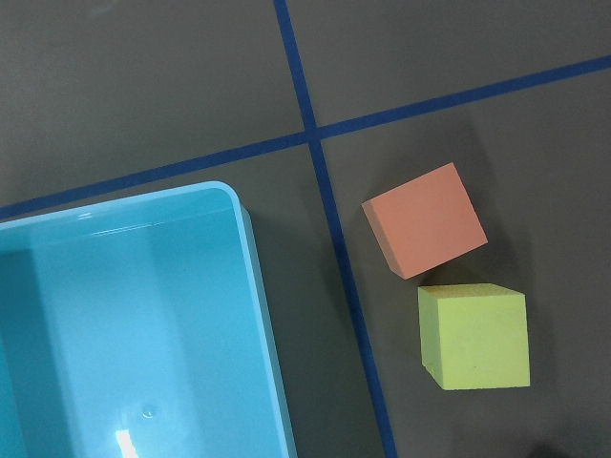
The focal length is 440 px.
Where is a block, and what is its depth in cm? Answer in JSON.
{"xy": [474, 336], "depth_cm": 30.7}
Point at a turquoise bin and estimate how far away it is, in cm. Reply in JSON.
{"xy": [138, 348], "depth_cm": 37.2}
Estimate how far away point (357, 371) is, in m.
0.371
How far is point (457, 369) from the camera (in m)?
0.308
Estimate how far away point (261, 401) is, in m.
0.371
